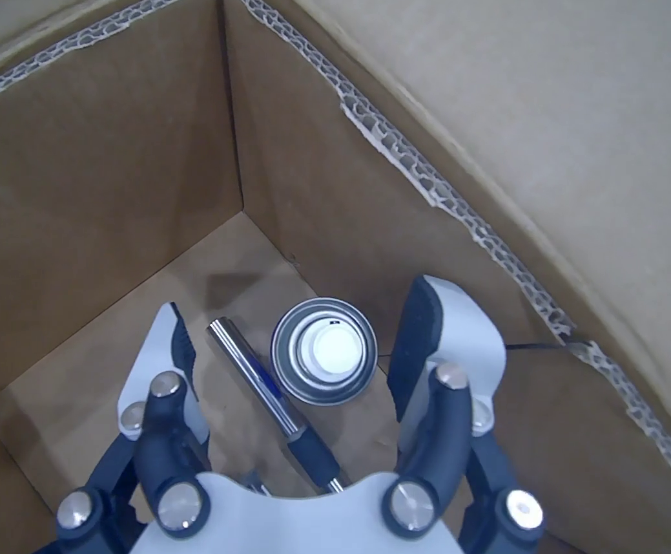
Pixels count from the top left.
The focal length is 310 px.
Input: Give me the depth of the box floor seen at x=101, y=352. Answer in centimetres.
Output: 19.2 centimetres
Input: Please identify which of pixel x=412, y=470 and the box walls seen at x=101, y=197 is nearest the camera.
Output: pixel x=412, y=470
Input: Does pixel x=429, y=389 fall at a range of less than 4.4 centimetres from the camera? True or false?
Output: false
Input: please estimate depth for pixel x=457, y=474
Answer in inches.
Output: 2.6 inches
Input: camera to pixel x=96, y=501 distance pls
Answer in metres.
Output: 0.063 metres
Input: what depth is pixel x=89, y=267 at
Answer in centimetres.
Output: 15.7 centimetres
